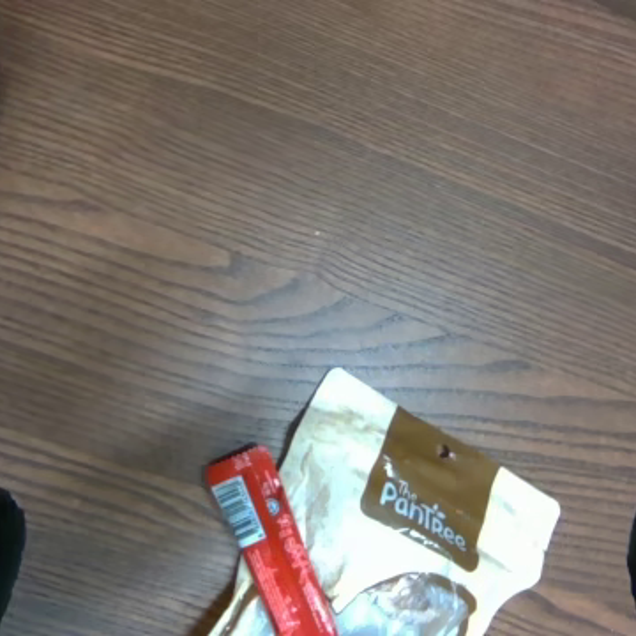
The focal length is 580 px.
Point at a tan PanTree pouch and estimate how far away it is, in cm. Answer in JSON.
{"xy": [426, 527], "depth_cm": 28.8}
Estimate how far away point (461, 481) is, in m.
0.310
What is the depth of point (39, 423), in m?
0.281
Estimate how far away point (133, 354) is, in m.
0.294
